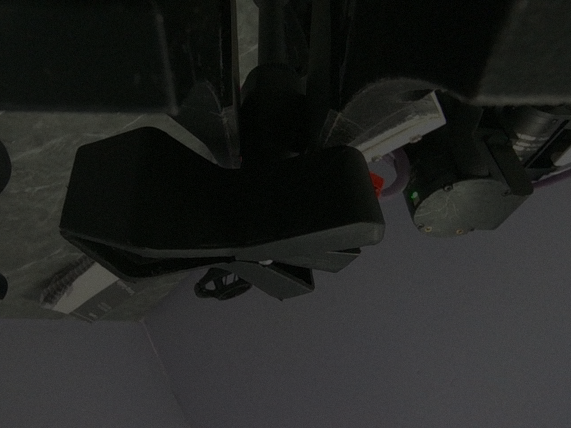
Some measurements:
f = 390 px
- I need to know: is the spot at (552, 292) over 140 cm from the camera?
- No.
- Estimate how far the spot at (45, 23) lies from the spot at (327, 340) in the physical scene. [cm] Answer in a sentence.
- The actual distance between the spot at (327, 340) and the spot at (45, 23) is close to 73.2 cm.
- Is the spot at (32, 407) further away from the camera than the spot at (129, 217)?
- Yes.
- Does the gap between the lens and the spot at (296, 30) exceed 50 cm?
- No.
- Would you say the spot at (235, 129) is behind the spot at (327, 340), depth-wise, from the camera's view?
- No.
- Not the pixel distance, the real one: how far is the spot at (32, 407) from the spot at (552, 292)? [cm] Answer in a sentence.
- The Euclidean distance from the spot at (32, 407) to the spot at (552, 292) measures 77.9 cm.
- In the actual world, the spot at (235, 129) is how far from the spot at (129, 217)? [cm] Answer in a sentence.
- The estimated distance from the spot at (129, 217) to the spot at (235, 129) is 3.4 cm.
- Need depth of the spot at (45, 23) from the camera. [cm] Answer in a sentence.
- Seen from the camera, the spot at (45, 23) lies at a depth of 2.7 cm.
